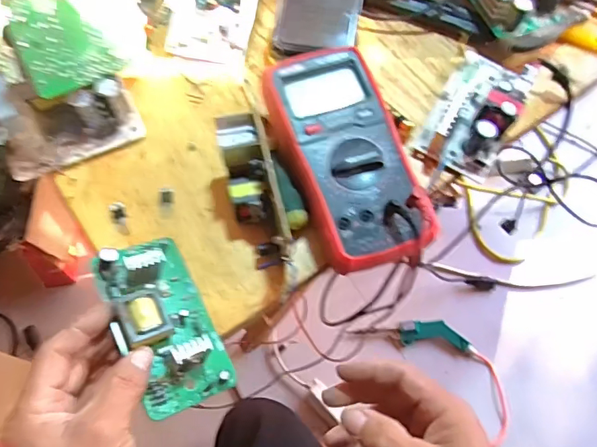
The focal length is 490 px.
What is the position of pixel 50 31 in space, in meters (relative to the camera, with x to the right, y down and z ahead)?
(-0.184, -0.143, 0.373)

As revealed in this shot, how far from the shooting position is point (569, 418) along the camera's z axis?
839mm

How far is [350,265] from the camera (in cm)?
36.0

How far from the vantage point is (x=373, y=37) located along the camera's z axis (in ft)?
1.596

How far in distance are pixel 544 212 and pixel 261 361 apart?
642 millimetres

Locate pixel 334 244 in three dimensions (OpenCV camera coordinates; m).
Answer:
(0.027, 0.016, 0.366)

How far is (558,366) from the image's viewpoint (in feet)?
2.817

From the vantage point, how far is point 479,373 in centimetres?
87.9

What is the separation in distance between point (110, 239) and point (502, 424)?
75.5 cm

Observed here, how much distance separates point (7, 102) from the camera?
1.259 ft

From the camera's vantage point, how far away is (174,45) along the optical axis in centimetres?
47.1

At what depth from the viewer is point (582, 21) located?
480 mm

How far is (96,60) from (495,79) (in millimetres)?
352

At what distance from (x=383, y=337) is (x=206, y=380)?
60.2 centimetres

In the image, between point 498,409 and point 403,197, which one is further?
point 498,409

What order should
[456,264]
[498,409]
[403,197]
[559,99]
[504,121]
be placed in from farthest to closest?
1. [456,264]
2. [498,409]
3. [559,99]
4. [504,121]
5. [403,197]

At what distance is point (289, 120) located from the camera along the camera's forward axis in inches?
15.32

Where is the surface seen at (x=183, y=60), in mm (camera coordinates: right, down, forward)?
(-109, -154, 471)

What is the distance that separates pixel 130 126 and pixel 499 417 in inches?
30.48

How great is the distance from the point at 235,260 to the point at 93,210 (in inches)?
5.03

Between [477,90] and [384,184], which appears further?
[477,90]

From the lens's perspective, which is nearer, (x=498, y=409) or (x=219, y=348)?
(x=219, y=348)

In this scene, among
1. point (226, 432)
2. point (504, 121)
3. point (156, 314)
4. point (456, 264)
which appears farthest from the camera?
point (456, 264)
